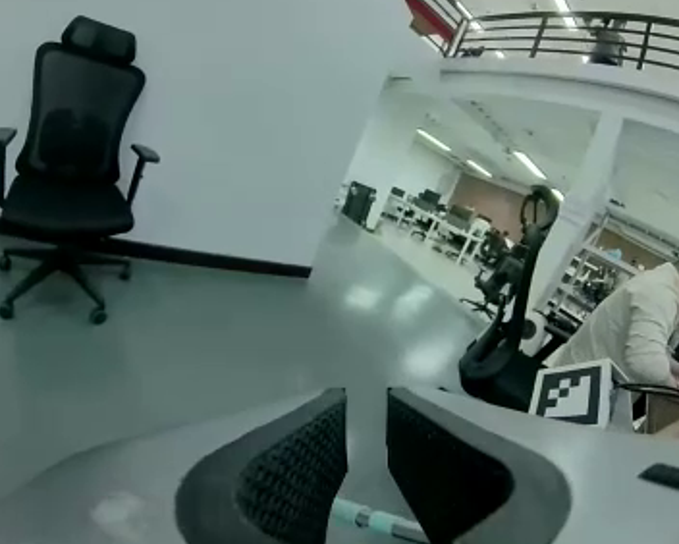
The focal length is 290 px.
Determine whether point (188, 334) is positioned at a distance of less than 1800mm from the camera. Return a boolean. true
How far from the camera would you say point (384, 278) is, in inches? It's roughly 122.5in from the lens.
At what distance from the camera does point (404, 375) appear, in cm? Point (404, 375) sits about 165.1cm away.
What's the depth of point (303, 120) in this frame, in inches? Estimated at 64.2in.
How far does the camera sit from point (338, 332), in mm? It's about 1812mm away.
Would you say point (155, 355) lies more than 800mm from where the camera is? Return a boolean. true
